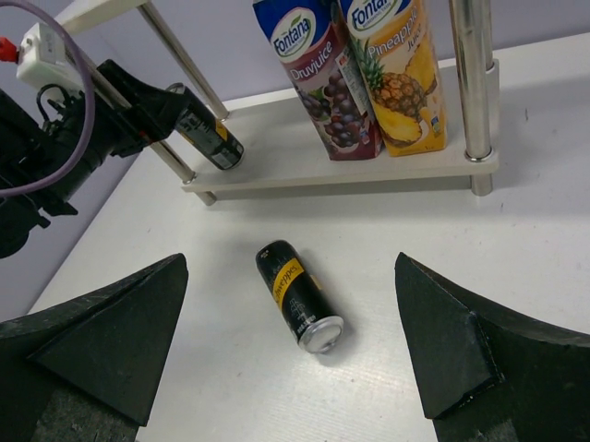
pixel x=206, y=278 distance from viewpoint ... 22.7 inches.
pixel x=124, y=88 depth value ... 16.0 inches.
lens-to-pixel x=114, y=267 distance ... 27.7 inches.
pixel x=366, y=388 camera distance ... 14.9 inches.
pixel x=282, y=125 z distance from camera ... 24.1 inches.
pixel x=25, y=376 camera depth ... 2.6 inches.
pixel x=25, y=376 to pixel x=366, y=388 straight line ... 14.5 inches.
